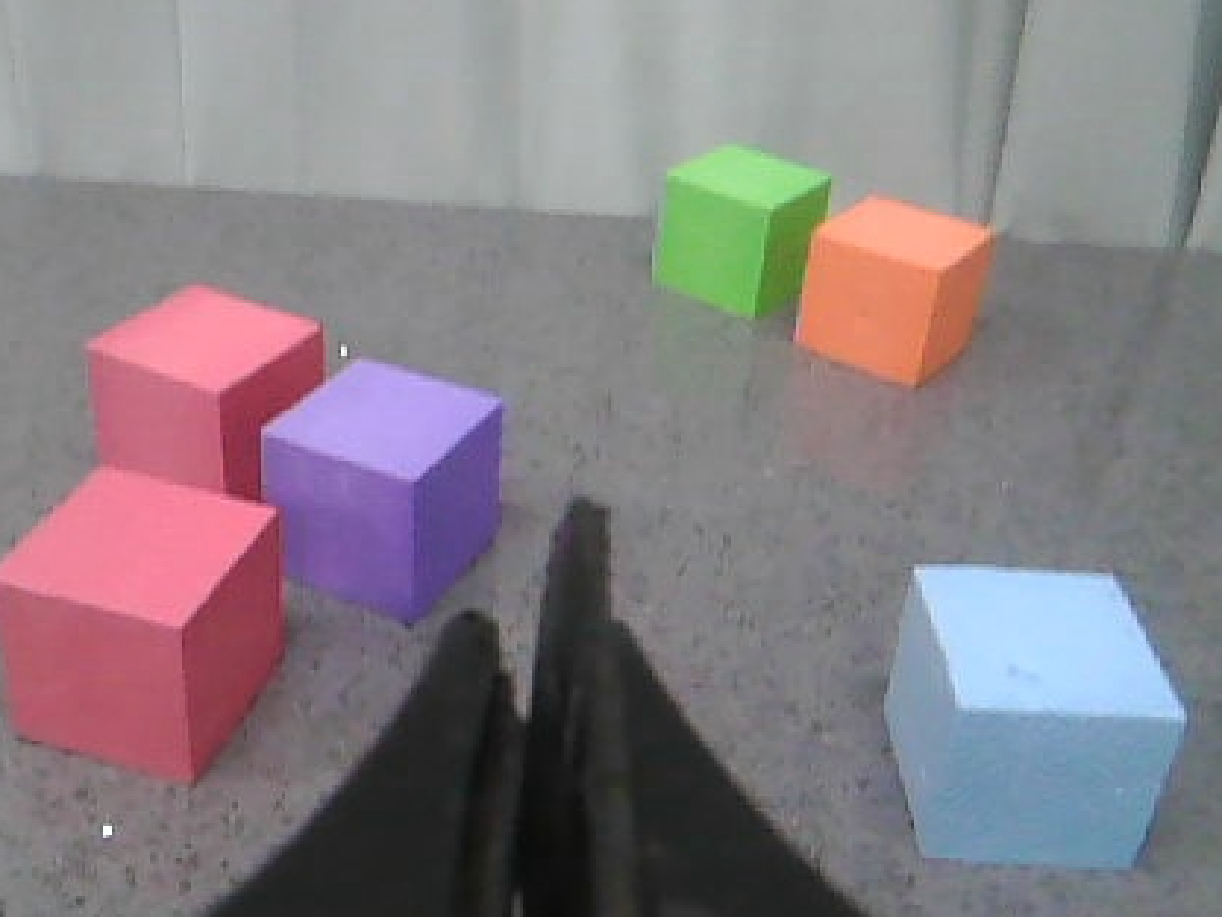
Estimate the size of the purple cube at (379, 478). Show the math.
Physical span ≈ 8.1 cm
Endpoints: (346, 598), (409, 372)
Apparent span = sqrt((409 - 346)^2 + (598 - 372)^2) = 235 px
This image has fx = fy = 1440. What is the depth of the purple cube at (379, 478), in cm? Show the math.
Distance from the camera = focal length * physical span / apparent span = 1440 * 8.1 / 235 = 49.6 cm
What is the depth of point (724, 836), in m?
0.086
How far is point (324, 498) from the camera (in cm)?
47.2
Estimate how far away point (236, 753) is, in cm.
42.9
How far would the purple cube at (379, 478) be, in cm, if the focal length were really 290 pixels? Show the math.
Distance from the camera = focal length * physical span / apparent span = 290 * 8.1 / 235 = 10.0 cm
